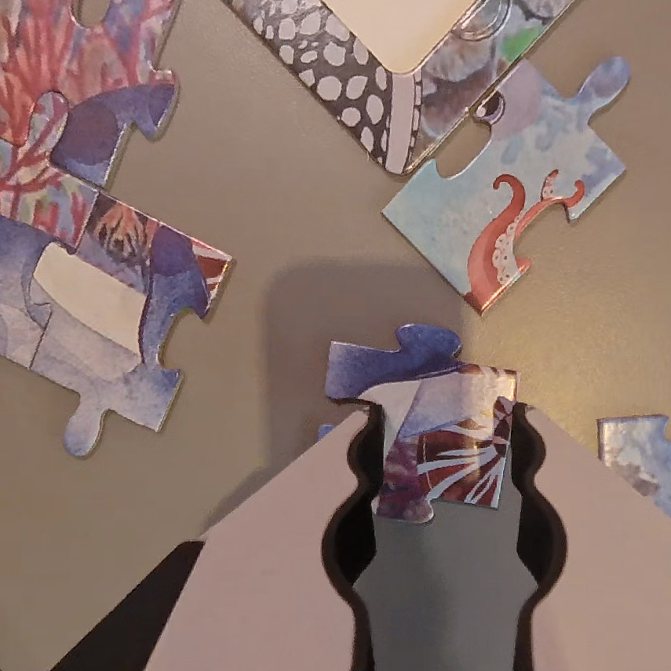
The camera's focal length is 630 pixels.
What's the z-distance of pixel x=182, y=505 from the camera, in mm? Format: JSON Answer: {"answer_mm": 164}
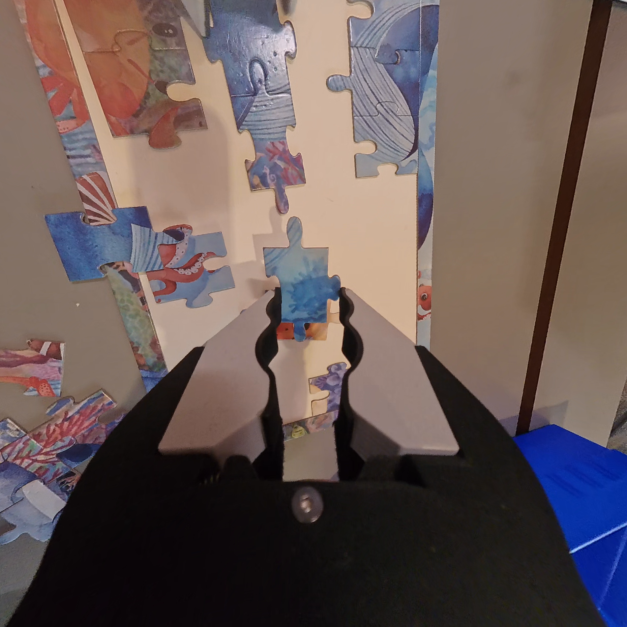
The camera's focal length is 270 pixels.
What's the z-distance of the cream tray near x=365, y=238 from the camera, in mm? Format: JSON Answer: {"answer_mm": 193}
